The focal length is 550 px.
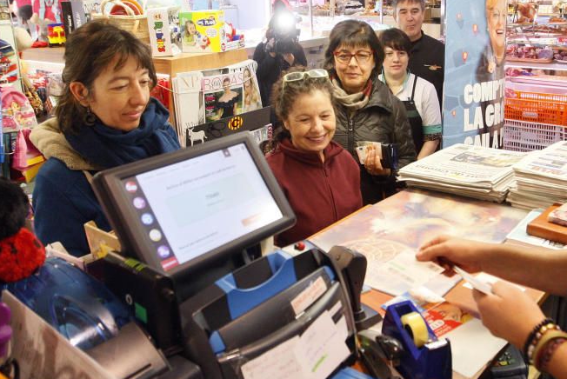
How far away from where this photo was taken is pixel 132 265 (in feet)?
3.59

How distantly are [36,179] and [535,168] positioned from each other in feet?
6.54

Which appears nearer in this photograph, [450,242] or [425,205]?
[450,242]

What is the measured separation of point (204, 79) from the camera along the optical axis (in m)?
3.46

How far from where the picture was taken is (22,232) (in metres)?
1.18

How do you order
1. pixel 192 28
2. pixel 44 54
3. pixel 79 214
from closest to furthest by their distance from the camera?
1. pixel 79 214
2. pixel 192 28
3. pixel 44 54

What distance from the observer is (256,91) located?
3885mm

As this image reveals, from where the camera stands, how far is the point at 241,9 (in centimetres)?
1243

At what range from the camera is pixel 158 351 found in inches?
40.4

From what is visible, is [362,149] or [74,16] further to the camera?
[74,16]

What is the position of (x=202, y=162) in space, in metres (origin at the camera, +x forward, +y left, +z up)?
(1.24, 0.18, 0.06)

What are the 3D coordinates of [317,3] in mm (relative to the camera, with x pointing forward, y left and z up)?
(10748, -683, 3658)

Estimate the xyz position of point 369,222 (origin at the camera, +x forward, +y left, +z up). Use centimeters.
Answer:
(221, -35, -14)

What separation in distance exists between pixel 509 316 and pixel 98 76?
1.64 meters

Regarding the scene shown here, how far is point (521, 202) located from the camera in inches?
91.3

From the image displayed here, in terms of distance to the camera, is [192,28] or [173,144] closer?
[173,144]

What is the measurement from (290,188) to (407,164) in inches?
33.3

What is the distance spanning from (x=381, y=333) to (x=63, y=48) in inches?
180

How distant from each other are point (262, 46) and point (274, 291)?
4472mm

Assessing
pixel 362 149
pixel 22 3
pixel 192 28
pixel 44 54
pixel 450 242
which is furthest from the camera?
pixel 22 3

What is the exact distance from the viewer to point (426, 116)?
3424 millimetres

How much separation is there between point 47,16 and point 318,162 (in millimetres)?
4853

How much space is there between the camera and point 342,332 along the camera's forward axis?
4.16ft
